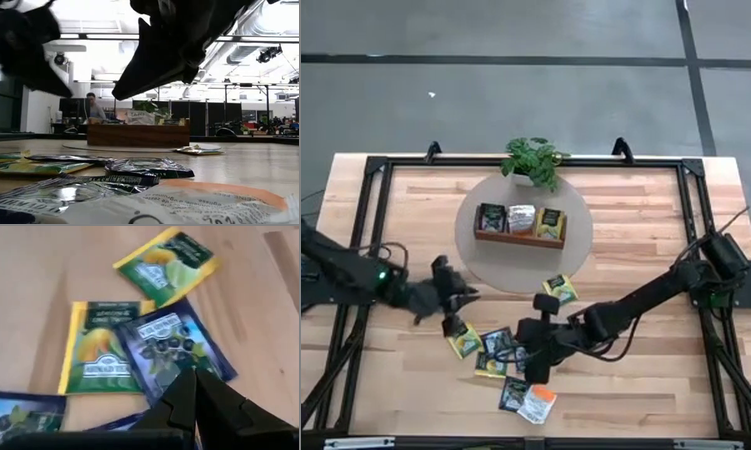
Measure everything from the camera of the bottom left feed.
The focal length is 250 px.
The axial distance from the jaws to the yellow-green sachet @ (101, 347) is 2.9 inches.
Lining my fingers up with the dark blue sachet @ (173, 349) takes a sideways move of 0.4 inches to the left.
The forward offset of the dark blue sachet @ (173, 349) from the gripper's fingertips along the approach axis is 2.9 inches.
The left/right gap between the gripper fingers and the yellow-green sachet @ (101, 347) measures 2.5 inches to the left.
